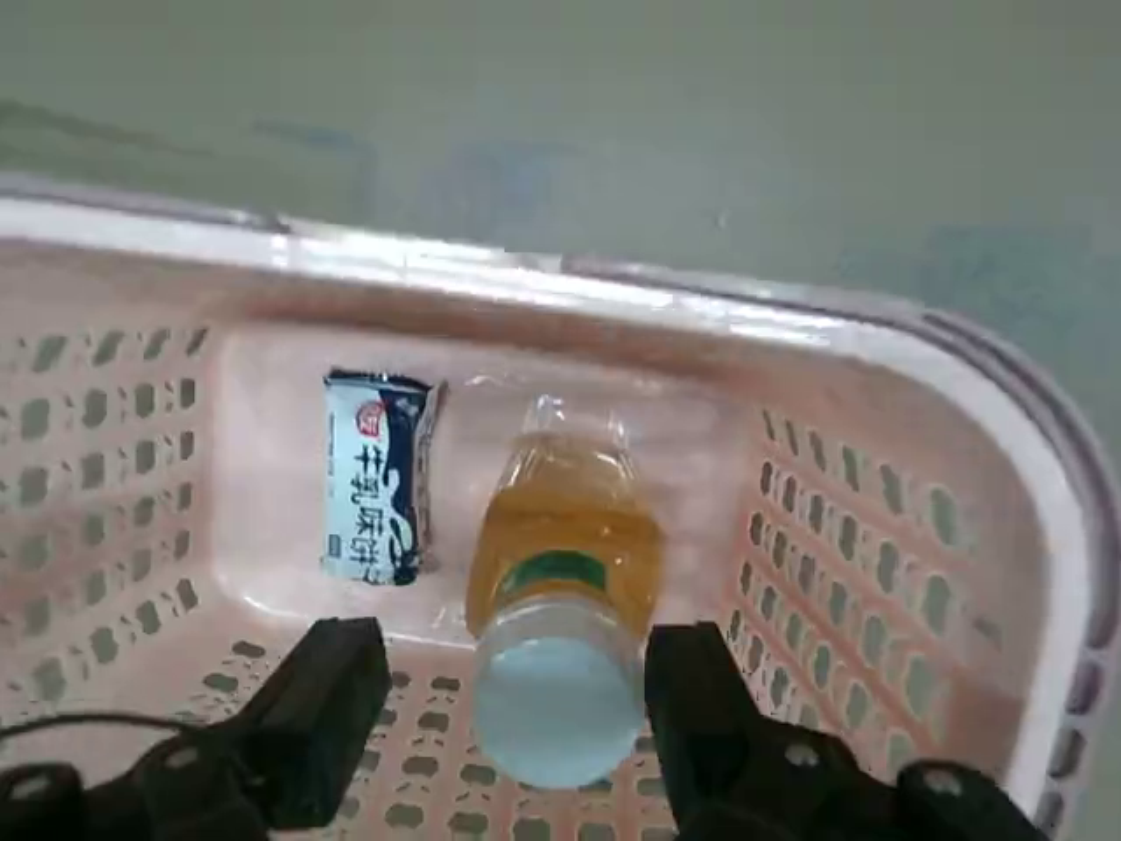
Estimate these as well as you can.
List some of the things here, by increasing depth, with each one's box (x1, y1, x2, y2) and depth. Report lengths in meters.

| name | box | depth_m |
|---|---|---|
| bottle with white cap | [466, 398, 664, 788] | 0.161 |
| pink plastic basket | [0, 193, 1119, 841] | 0.179 |
| blue white snack packet | [322, 370, 440, 585] | 0.278 |

